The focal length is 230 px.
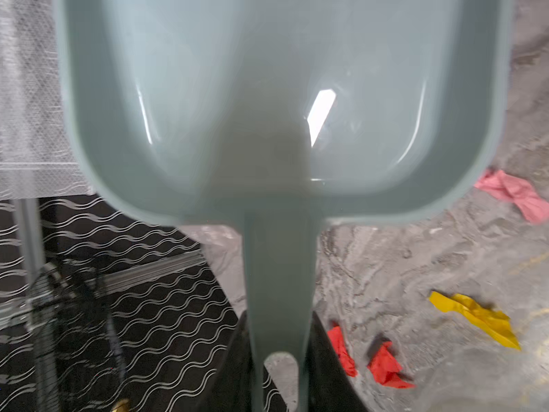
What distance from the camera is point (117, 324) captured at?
2.048 ft

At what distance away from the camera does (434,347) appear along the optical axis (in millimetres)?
321

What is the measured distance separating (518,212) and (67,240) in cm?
81.3

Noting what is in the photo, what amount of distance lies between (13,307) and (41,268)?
122 millimetres

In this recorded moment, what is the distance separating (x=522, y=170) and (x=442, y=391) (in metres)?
0.290

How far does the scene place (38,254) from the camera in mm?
508

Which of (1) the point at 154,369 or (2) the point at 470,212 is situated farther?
(1) the point at 154,369

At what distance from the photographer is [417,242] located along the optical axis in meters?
0.320

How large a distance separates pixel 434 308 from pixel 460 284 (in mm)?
49

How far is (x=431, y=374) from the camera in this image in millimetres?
329

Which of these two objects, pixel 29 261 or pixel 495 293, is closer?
pixel 495 293

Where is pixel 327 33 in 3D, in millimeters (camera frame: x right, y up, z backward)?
(16, 48, -66)

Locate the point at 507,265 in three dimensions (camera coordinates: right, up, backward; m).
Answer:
(0.266, -0.063, -0.256)

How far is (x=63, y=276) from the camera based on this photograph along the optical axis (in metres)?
0.542

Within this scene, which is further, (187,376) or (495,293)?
(187,376)

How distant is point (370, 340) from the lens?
0.391 meters

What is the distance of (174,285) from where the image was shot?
0.759m
